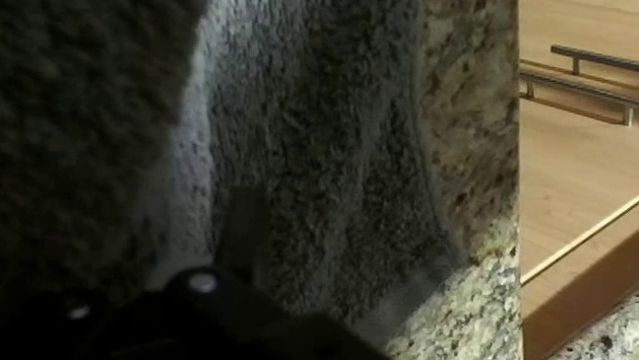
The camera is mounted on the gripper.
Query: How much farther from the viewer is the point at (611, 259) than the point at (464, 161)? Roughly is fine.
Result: 273 mm
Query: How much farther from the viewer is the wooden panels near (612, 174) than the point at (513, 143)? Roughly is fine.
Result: 362 mm
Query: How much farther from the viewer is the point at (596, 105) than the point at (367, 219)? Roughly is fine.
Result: 534 mm
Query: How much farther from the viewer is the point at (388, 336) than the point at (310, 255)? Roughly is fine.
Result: 55 mm
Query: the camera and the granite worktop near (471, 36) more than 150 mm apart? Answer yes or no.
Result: yes
